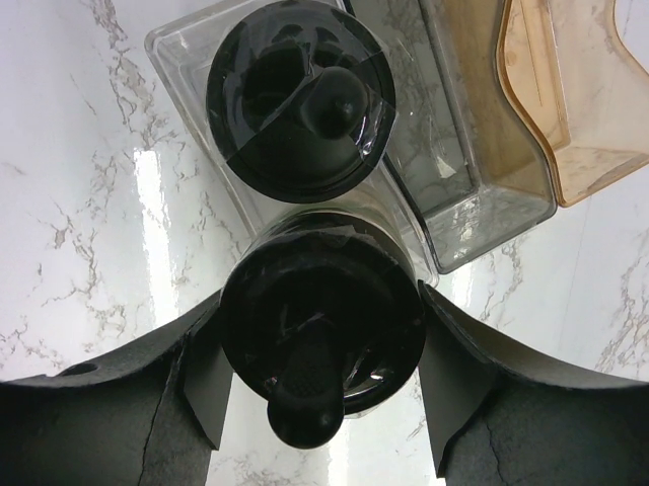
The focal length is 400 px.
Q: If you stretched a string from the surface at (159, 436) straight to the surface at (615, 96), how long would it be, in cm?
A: 35.5
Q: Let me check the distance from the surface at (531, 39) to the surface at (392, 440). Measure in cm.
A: 31.5
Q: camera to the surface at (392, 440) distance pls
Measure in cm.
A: 32.5
